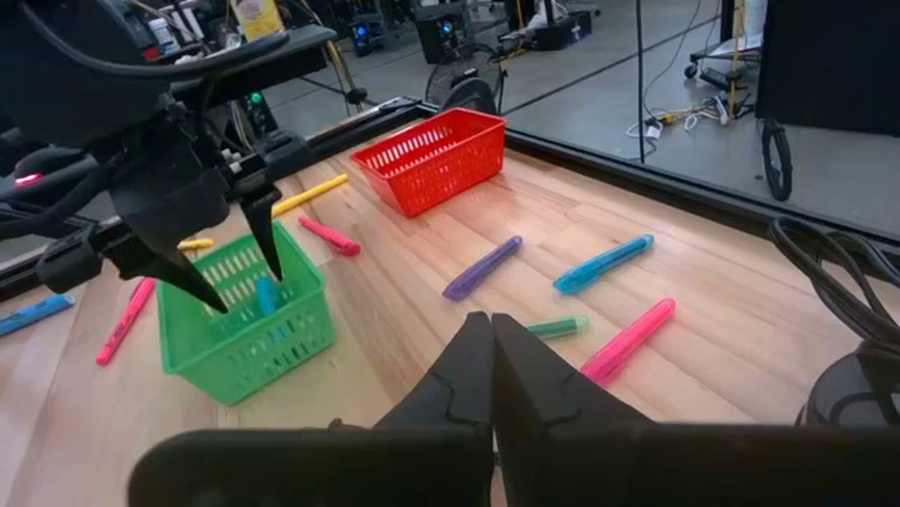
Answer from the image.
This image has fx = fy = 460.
**Would a right-to-left scan of this photo reach the red marker at [345, 247] before the pink marker at [601, 366]?**
no

**If a sheet were pulled sideways across the picture so it covered the pink marker at [601, 366] before the red marker at [345, 247], which side would it come from, right or left?**
right

**If the true camera distance of the pink marker at [601, 366] were mistakenly recorded as the distance of the red marker at [345, 247], would the recorded value for the red marker at [345, 247] be too high or too low?**
too low

**In OpenGL-style texture coordinates with v = 0 at the bottom of the image, which has the greater v, the pink marker at [601, 366] or the red marker at [345, 247]?**
the red marker

